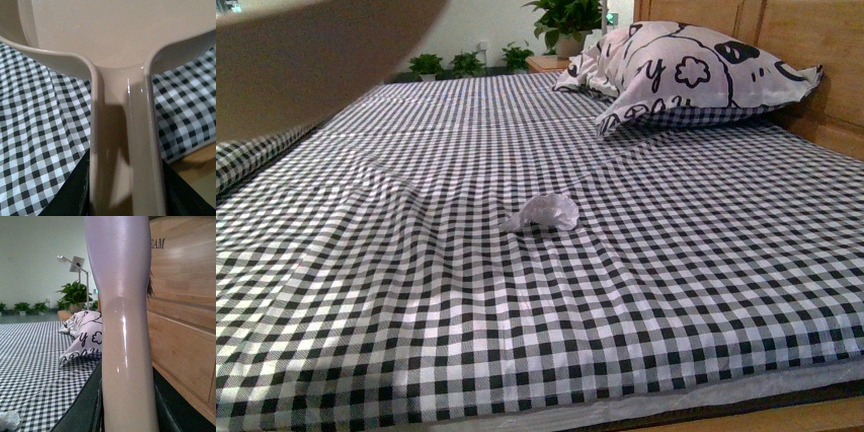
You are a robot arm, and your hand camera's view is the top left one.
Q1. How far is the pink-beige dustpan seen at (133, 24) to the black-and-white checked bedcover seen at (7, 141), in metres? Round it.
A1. 0.27m

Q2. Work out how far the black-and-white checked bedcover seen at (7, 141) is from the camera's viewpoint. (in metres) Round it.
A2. 0.32m

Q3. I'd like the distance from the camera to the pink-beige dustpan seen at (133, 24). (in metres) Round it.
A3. 0.18m

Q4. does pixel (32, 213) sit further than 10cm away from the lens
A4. yes

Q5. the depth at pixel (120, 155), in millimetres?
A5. 91mm

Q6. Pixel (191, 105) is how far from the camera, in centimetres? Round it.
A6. 31cm

